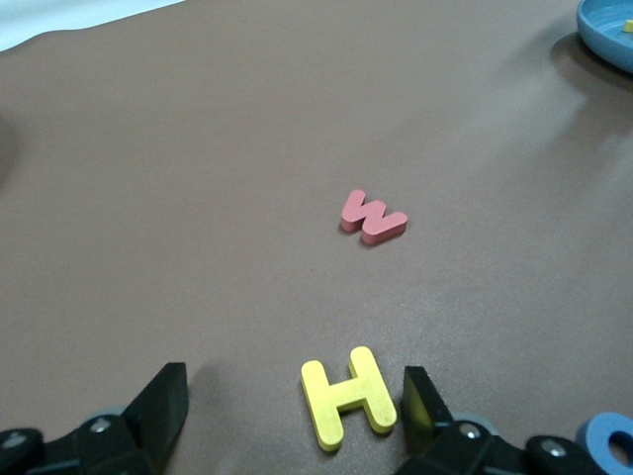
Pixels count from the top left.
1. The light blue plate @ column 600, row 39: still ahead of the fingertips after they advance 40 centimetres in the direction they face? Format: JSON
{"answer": false}
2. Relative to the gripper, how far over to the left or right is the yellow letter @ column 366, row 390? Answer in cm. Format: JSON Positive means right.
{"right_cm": 2.8}
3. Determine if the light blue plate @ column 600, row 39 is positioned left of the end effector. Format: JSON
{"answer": false}
